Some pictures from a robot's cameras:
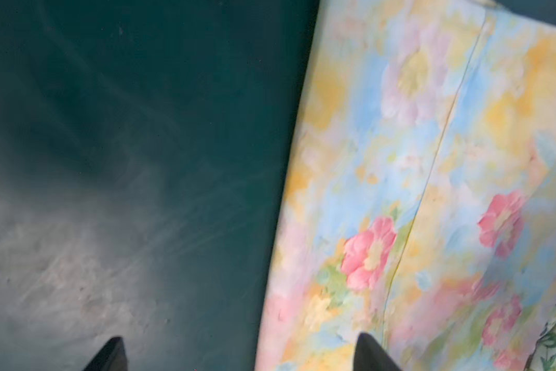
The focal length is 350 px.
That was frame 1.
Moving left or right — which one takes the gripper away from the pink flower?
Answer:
Left
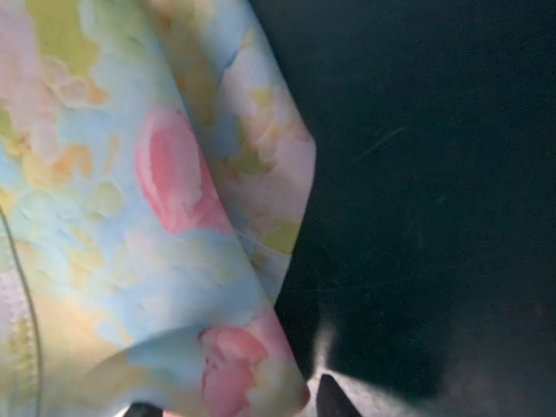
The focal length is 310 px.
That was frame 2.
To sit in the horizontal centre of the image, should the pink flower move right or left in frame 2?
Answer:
Right
